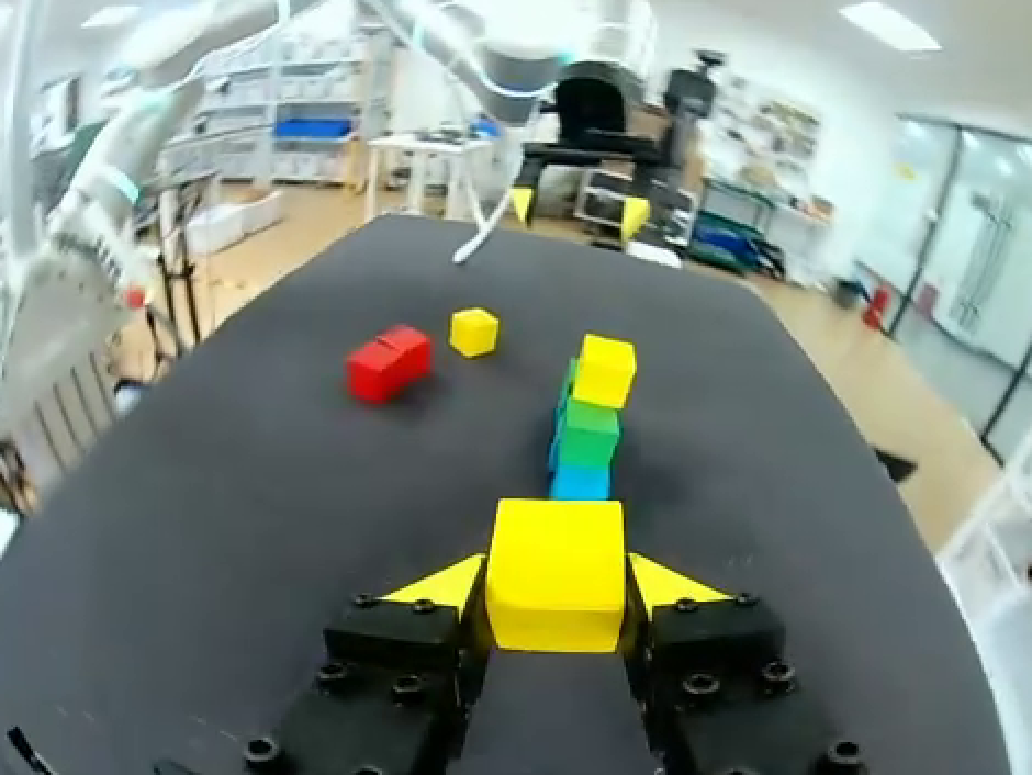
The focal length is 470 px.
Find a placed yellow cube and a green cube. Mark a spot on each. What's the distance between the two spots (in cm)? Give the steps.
Placed yellow cube: at (609, 358), depth ≈ 26.5 cm
Green cube: at (589, 431), depth ≈ 25.6 cm
Gap in the image plane ≈ 4.2 cm
Depth gap = 26.5 − 25.6 = 0.9 cm
Total distance = √(gap in the image plane² + depth gap²) = √(4.2² + 0.9²) = 4.3 cm
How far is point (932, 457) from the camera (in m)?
2.048
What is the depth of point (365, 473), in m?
0.265
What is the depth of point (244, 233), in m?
2.440
